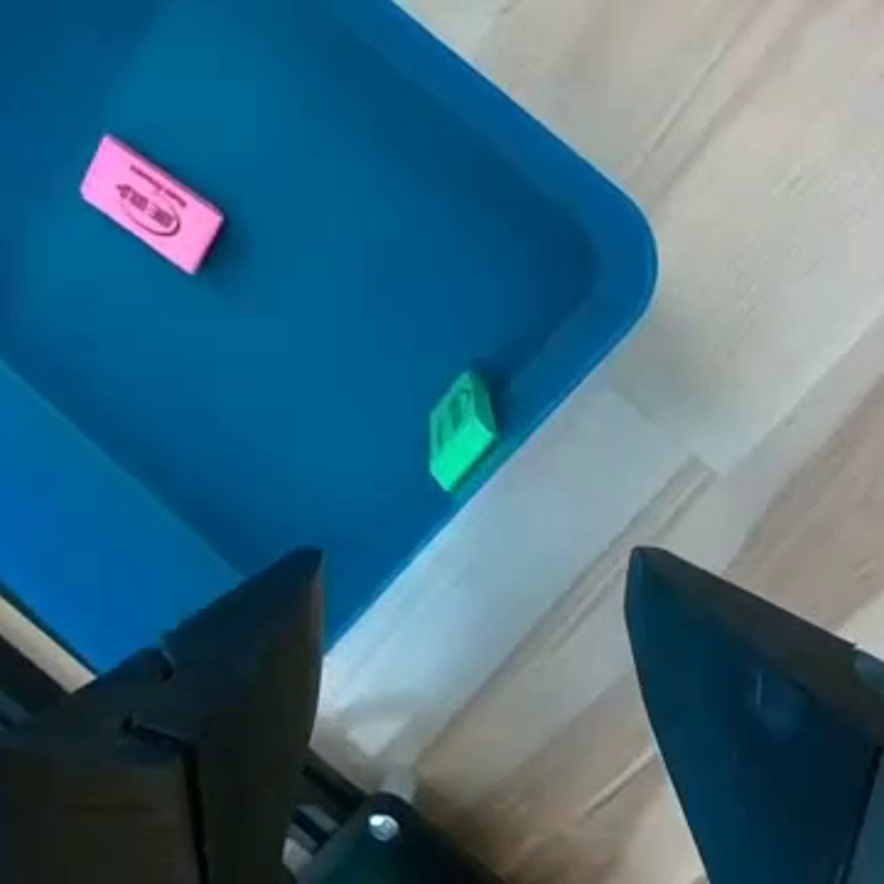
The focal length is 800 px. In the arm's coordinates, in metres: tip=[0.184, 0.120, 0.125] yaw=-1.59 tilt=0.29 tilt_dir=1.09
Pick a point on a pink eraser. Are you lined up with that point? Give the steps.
Pink eraser: pixel (151, 202)
Spot straight below the gripper: (571, 413)
Gap right in the image ≈ -0.131 m
Gap up in the image ≈ 0.064 m
Image right, in the arm's axes = (cos(yaw), sin(yaw)) = (cos(-1.59), sin(-1.59)) = (-0.019, -1.000)
Image up, in the arm's axes = (-sin(yaw), cos(yaw)) = (1.000, -0.019)
Move = gap right × image right + gap up × image up = -0.131 × (-0.019, -1.000) + 0.064 × (1.000, -0.019) = (0.066, 0.130) m
Goal = tip + move = (0.184, 0.120) + (0.066, 0.130) = (0.250, 0.250) m
Distance to move = √(0.066² + 0.130²) = 0.146 m
Lined up (within 0.02 m)? 0.146 ≥ 0.02, so no
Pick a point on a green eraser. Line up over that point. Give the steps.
Green eraser: pixel (462, 430)
Spot straight below the gripper: (571, 413)
Gap right in the image ≈ -0.025 m
Gap up in the image ≈ 0.002 m
Image right, in the arm's axes = (cos(yaw), sin(yaw)) = (cos(-1.59), sin(-1.59)) = (-0.019, -1.000)
Image up, in the arm's axes = (-sin(yaw), cos(yaw)) = (1.000, -0.019)
Move = gap right × image right + gap up × image up = -0.025 × (-0.019, -1.000) + 0.002 × (1.000, -0.019) = (0.002, 0.025) m
Goal = tip + move = (0.184, 0.120) + (0.002, 0.025) = (0.186, 0.145) m
Distance to move = √(0.002² + 0.025²) = 0.025 m
Lined up already (within 0.02 m)? 0.025 ≥ 0.02, so no
